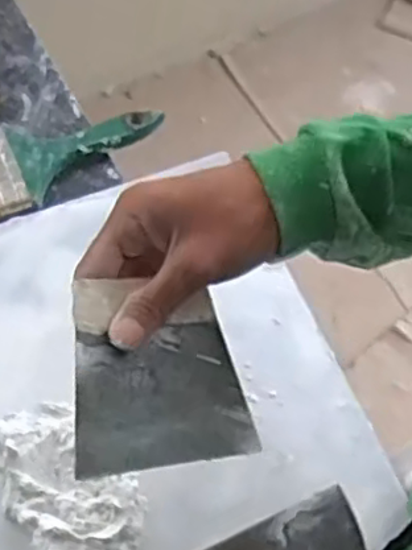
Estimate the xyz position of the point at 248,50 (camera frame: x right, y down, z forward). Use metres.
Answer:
(0.095, -0.511, 1.858)

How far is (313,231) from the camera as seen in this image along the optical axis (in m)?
0.389

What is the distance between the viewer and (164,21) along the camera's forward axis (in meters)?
1.773

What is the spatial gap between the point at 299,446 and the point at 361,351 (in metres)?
0.926

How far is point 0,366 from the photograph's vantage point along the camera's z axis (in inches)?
24.91

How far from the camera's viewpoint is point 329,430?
62.0 cm

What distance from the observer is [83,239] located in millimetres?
694

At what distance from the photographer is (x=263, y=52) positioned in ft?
6.138

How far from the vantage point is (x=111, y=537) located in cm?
54.0

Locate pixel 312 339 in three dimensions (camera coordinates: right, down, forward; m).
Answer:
(0.091, 0.058, 0.663)

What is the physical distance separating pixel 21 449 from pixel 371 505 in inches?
10.92

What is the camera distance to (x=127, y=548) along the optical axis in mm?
544

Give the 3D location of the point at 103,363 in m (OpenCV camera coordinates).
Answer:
(-0.051, 0.044, 0.374)

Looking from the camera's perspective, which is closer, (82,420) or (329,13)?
(82,420)

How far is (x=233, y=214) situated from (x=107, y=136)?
400mm

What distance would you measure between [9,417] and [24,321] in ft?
0.304

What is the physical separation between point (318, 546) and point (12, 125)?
52.1 centimetres

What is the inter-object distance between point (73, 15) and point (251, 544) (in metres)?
1.455

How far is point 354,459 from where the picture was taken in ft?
1.988
